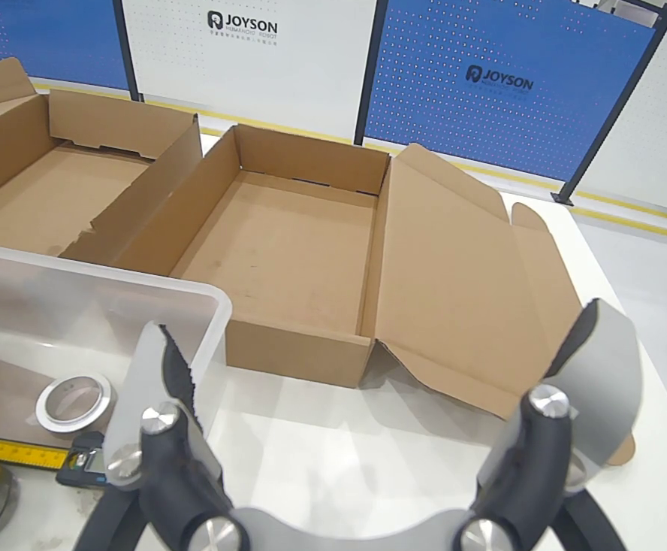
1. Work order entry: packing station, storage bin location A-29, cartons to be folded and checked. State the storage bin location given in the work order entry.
A-29
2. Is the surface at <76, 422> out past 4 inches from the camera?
yes
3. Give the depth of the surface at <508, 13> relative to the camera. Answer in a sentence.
Its depth is about 73.5 inches.
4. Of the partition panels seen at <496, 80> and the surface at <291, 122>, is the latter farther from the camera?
yes
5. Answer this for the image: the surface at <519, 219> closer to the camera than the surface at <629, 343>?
no
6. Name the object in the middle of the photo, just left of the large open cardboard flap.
It is an empty, open cardboard box.
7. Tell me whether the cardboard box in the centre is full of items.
No, it's empty.
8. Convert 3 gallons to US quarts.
12 quarts
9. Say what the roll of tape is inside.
The roll of tape is in the translucent plastic bin.
